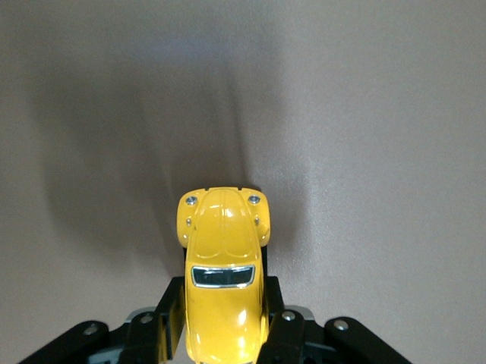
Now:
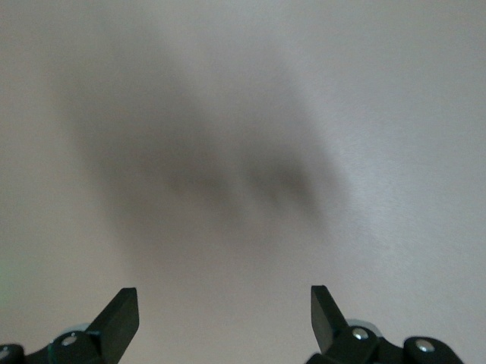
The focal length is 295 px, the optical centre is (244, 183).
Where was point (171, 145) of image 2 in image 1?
out of view
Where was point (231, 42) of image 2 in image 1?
[352, 286]
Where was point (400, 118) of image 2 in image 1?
out of view
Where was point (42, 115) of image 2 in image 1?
out of view
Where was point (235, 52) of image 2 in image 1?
[352, 303]
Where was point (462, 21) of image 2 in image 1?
out of view
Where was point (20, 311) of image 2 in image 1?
out of view
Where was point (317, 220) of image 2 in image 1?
out of view
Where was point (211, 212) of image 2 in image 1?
out of view
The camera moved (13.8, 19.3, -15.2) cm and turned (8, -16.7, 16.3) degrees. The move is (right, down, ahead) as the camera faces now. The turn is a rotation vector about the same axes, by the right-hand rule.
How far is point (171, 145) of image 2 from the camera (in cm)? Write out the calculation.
In image 1: out of view, so can't triangulate
Depth: about 30.8 cm
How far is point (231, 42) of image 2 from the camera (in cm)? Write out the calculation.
In image 1: (352, 286)
Lens distortion: small
Without the rotation = (352, 286) rotated by (-8, 16.7, -16.3) degrees = (515, 302)
Parallax in x = 515 - 231 = 284 px
Pixels from centre = 515 - 244 = 271 px
Depth = (focal length * move right - pixels from centre * move ahead) / parallax = (295 * 13.8 - 271 * (-15.2)) / 284 = (4071 - (-4119.2)) / 284 = 8190.2 / 284 = 28.8 cm
